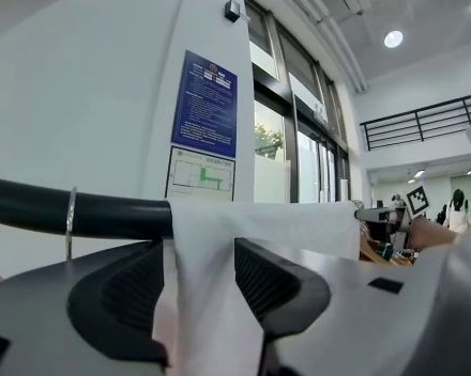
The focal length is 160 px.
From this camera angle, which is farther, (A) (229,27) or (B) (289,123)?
(B) (289,123)

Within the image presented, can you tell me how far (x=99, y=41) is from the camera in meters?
0.302

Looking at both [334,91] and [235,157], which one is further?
[334,91]

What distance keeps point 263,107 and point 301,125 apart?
26.61 inches

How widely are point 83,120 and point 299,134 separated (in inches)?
84.31

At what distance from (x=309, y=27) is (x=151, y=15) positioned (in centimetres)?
351.2

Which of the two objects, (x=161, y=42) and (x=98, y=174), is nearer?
(x=98, y=174)

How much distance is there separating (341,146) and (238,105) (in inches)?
131.36

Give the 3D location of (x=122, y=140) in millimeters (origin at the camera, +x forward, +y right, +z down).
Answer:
(401, -342, -140)

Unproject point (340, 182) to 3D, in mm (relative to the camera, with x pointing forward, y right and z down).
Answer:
(2844, 1941, -59)

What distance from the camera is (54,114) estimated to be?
0.838 feet

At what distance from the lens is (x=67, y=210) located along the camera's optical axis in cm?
5.4

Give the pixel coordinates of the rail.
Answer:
(50,206)

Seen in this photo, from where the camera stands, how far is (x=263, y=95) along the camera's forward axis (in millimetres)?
1450

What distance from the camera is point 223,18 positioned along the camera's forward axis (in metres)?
0.700

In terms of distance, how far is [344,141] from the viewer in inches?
142.45

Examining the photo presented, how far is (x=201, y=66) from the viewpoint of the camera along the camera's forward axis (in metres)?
0.586

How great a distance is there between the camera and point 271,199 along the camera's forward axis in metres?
1.495
